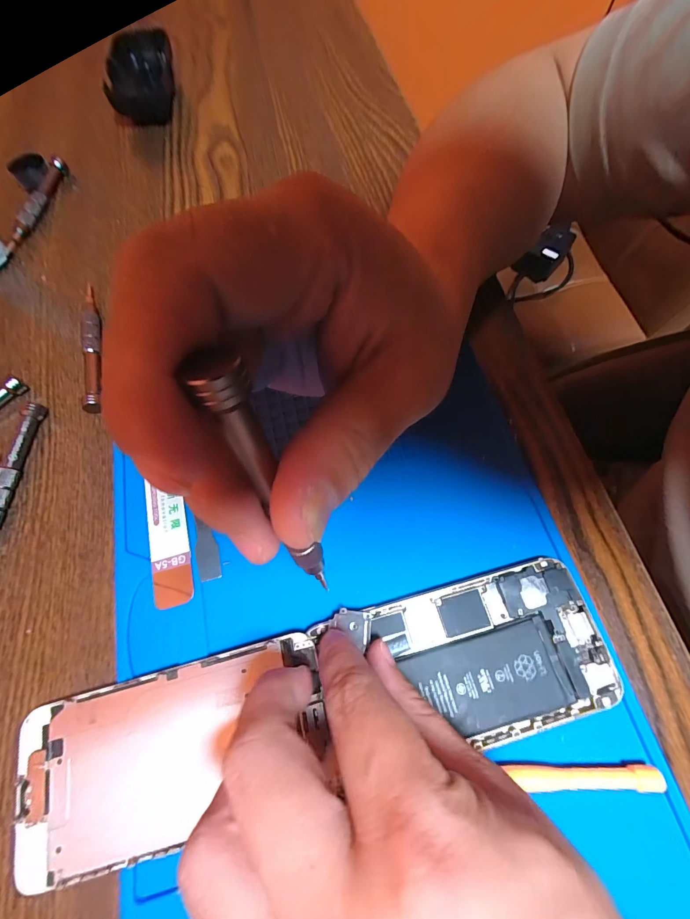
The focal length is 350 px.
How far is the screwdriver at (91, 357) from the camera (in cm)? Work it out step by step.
Edges: (92, 286), (91, 414)
Actual size across the line of sight: about 8.4 cm
Size in the image = sqrt((92 - 91)^2 + (414 - 286)^2) = 128 px
Distance from the camera = focal length * actual size / size in the image = 350 * 8.4 / 128 = 23.0 cm
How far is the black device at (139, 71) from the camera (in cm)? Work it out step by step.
Edges: (141, 27), (141, 127)
Actual size across the line of sight: about 9.3 cm
Size in the image = 127 - 27 = 100 px
Distance from the camera = focal length * actual size / size in the image = 350 * 9.3 / 100 = 32.6 cm
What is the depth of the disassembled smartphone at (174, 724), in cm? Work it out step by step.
Edges: (15, 813), (595, 623)
Actual size across the line of sight: about 27.1 cm
Size in the image = sqrt((595 - 15)^2 + (813 - 623)^2) = 610 px
Distance from the camera = focal length * actual size / size in the image = 350 * 27.1 / 610 = 15.5 cm
